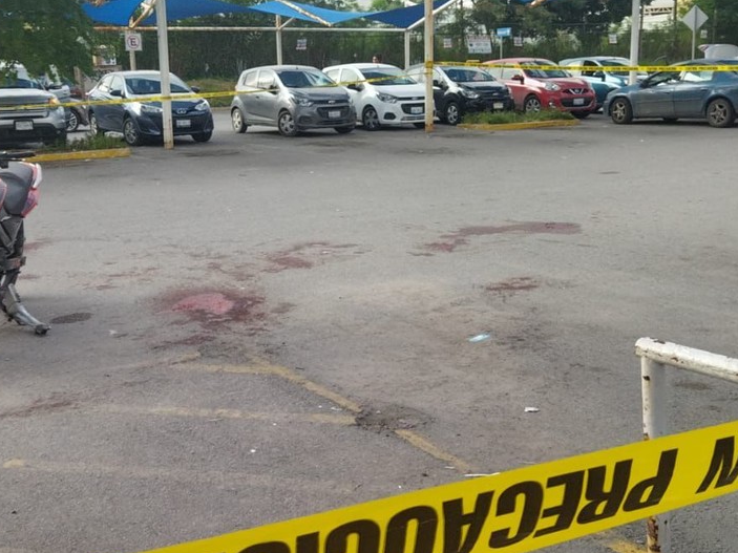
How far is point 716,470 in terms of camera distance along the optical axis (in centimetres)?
263

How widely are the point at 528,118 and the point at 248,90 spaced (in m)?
6.71

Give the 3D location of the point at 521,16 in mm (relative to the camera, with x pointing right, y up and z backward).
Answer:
(6679, 11456, -45352)

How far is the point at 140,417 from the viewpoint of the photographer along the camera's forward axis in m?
5.19

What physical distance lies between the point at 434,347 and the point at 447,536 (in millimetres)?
4208

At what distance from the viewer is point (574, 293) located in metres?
7.67

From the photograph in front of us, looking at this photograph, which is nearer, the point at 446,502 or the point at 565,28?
the point at 446,502

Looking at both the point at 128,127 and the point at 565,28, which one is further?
the point at 565,28

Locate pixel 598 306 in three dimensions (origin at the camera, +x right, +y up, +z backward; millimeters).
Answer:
(1608, -213, -7262)

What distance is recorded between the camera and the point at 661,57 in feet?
144

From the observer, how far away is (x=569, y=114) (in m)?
24.9

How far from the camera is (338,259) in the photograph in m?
9.04

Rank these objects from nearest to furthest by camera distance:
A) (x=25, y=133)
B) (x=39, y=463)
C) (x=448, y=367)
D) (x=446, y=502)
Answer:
(x=446, y=502) < (x=39, y=463) < (x=448, y=367) < (x=25, y=133)

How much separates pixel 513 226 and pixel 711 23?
126ft

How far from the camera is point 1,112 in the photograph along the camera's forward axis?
19090 millimetres

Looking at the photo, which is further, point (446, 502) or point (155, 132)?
point (155, 132)

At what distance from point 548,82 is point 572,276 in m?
18.9

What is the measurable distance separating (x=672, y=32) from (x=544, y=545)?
46.0 metres

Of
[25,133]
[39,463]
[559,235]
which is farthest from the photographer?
[25,133]

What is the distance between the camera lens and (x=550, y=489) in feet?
7.60

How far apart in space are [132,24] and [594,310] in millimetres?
23081

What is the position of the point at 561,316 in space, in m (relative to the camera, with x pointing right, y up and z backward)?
(1.30, -0.27, -7.03)

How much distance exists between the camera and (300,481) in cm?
437
